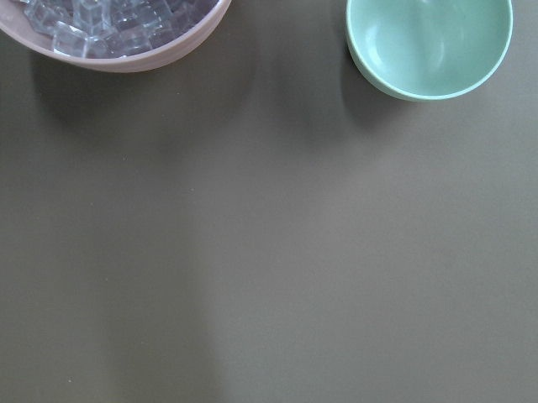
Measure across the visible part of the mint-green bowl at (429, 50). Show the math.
Real span ~ 12.4 cm
Edges: (349, 50), (507, 50)
Span in the image = 507 - 349 = 158 px
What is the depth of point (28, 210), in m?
0.345
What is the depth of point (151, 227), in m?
0.350
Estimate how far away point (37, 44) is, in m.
0.278
